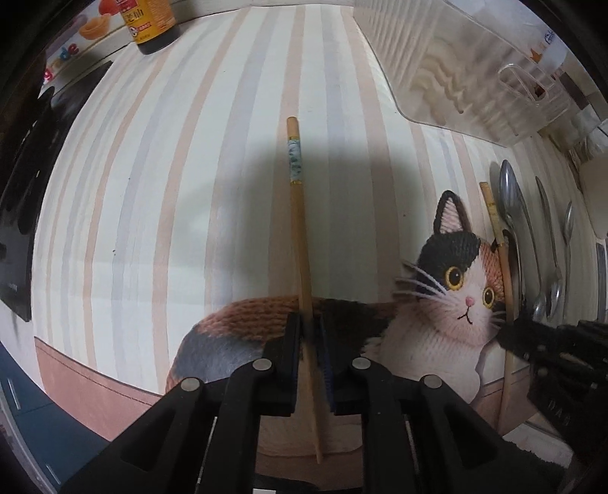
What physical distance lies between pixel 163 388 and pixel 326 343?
0.120m

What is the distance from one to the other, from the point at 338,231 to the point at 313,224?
1.5cm

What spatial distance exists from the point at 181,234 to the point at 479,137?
0.260m

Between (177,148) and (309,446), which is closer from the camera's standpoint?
(309,446)

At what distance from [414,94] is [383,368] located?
169 mm

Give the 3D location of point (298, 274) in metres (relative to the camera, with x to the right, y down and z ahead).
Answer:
(-0.004, 0.009, 0.131)

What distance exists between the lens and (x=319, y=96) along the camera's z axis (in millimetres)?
151

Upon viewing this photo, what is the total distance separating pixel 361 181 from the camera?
0.141m

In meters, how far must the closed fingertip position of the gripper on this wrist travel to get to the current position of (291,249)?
0.041

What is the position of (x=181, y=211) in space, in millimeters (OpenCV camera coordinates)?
(-80, -30, 134)

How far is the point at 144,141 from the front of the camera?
14.2 centimetres

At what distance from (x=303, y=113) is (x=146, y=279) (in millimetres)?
159

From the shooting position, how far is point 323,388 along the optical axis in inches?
4.88

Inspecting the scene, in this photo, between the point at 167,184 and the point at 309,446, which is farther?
the point at 167,184

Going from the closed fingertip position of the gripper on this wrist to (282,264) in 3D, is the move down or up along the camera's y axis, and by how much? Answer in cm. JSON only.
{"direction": "up", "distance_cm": 3.1}

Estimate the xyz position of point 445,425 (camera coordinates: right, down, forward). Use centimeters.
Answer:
(4.0, 4.8, 4.5)

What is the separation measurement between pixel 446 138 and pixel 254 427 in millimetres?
221

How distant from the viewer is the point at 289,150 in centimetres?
14.0

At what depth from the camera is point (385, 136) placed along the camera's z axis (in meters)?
0.147

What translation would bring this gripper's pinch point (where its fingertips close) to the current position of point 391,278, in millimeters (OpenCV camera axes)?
(52, -23, 2)

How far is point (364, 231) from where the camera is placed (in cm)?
13.6

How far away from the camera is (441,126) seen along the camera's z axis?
149mm

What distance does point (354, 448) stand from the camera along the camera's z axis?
116mm

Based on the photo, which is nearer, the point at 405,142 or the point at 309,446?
the point at 309,446

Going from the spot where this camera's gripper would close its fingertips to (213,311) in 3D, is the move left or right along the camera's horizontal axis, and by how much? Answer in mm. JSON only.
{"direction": "left", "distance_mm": 53}
